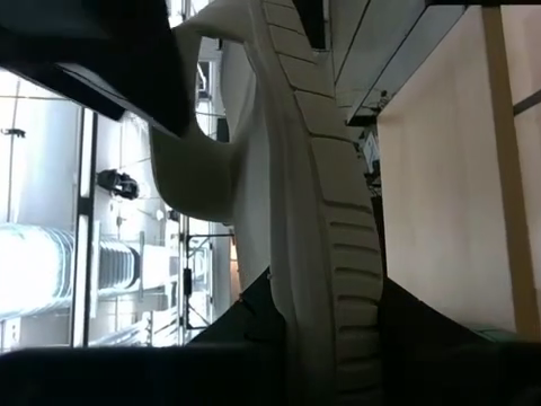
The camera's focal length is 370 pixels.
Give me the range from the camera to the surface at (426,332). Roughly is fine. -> Approx. 6 centimeters.
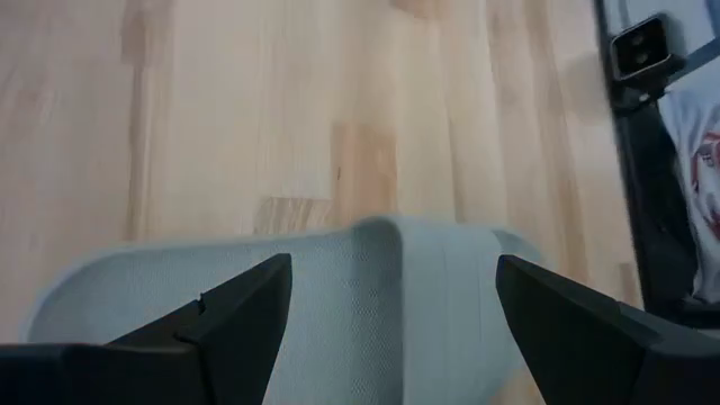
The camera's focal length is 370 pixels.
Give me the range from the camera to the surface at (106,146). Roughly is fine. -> Approx. 17 centimeters.
